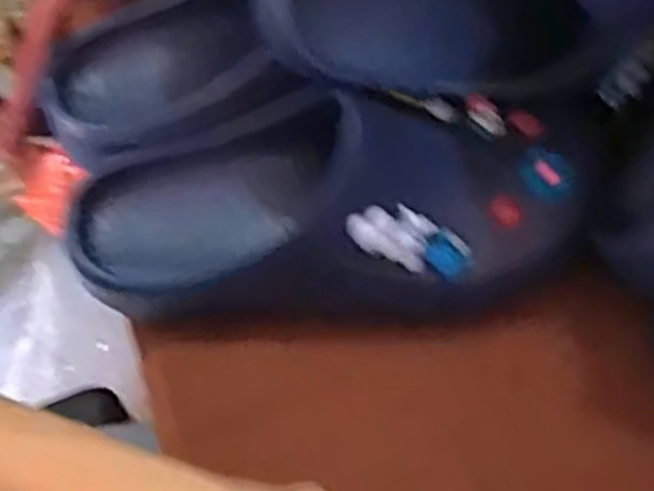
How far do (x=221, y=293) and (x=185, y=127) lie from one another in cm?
9.1

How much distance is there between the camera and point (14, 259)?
123.7 cm

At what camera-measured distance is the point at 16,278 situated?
3.945 feet

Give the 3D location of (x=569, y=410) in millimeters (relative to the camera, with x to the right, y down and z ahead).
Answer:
(122, 83, 449)

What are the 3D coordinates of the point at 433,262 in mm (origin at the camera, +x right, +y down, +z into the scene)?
(51, 8, 426)

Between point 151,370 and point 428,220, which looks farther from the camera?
point 151,370

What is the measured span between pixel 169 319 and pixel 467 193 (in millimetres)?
167

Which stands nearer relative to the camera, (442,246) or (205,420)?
(442,246)

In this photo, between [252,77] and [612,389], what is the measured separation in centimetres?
24.2

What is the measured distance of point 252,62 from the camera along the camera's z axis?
453 millimetres

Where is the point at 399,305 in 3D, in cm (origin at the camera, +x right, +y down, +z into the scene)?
(3.7, 3.0, 45.7)

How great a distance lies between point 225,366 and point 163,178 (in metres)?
0.104

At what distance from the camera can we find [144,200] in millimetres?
471

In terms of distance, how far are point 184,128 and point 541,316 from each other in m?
0.210

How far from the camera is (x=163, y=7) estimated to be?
49.6cm

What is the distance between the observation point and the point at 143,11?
19.66 inches

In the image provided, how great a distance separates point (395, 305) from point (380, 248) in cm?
4.6

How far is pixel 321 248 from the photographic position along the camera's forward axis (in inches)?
16.77

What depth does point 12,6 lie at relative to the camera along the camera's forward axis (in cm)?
74.5

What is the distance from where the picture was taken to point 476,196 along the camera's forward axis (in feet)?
1.425

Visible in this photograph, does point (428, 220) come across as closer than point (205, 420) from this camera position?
Yes
